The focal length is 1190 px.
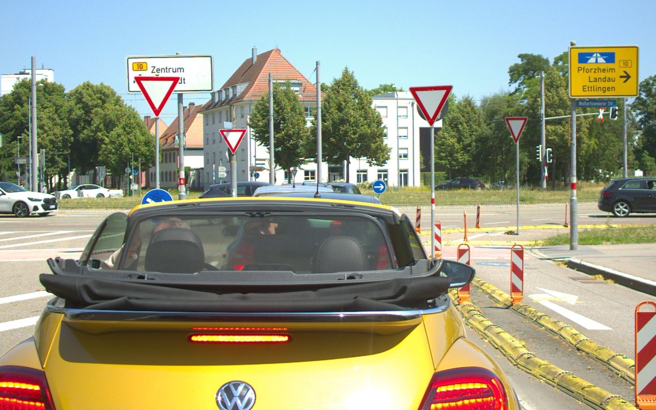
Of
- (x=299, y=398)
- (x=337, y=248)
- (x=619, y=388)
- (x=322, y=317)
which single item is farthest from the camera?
(x=619, y=388)

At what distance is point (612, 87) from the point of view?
2559cm

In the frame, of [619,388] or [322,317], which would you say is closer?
[322,317]

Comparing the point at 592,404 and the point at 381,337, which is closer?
the point at 381,337

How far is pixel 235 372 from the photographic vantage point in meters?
3.44

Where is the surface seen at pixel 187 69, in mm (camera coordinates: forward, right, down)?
(25450, -3001, -2876)

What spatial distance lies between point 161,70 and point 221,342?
22.4 m

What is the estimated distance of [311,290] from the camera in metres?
4.67

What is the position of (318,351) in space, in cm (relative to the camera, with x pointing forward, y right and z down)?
(351, -3, 43)

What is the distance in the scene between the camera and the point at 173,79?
21.3 metres

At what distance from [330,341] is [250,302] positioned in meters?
0.49

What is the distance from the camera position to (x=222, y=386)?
340 centimetres

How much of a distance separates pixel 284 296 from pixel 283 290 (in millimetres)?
354

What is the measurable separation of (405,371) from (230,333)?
538 mm

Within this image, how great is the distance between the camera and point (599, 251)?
25.3 meters

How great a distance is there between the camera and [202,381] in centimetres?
343

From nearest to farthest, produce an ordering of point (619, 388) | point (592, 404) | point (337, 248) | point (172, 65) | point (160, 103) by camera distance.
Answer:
point (337, 248), point (592, 404), point (619, 388), point (160, 103), point (172, 65)

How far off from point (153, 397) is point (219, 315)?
43 centimetres

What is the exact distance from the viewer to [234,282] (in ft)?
15.3

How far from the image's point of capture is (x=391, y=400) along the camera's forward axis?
11.3 ft

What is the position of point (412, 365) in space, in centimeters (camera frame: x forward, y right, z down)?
(354, 25, 47)

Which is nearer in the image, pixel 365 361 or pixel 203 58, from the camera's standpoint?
pixel 365 361

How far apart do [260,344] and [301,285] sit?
130cm
